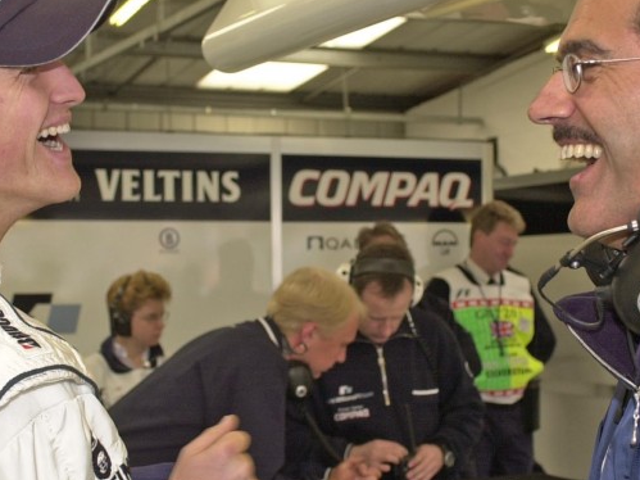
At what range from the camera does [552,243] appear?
6082mm

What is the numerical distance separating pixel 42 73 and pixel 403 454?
2.14 m

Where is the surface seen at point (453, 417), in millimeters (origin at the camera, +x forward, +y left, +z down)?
(3848, -471, 627)

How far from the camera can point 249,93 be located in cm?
1443

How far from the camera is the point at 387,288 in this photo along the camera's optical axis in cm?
370

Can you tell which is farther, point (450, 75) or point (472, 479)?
point (450, 75)

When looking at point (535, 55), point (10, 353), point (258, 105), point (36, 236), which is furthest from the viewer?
point (258, 105)

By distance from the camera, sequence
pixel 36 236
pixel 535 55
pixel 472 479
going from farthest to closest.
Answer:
pixel 535 55 > pixel 36 236 > pixel 472 479

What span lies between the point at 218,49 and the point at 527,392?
11.0 ft

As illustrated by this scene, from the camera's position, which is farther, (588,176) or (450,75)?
(450,75)

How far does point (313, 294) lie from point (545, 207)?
3.35 metres

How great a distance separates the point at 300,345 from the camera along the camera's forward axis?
3.13 meters

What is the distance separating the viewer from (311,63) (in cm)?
984

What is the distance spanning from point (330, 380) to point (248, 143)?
194 cm

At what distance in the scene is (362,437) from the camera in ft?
11.9

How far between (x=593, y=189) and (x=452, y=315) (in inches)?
146

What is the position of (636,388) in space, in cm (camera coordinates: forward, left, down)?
(109, -32, 15)

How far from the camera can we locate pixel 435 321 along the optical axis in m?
3.97

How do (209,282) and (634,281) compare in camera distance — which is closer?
(634,281)

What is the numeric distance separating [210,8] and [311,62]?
1123 millimetres

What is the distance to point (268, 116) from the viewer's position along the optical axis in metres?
14.3

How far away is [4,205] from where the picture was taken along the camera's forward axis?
49.8 inches

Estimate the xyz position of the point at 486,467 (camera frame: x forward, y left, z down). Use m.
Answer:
(4.62, -0.71, 0.97)
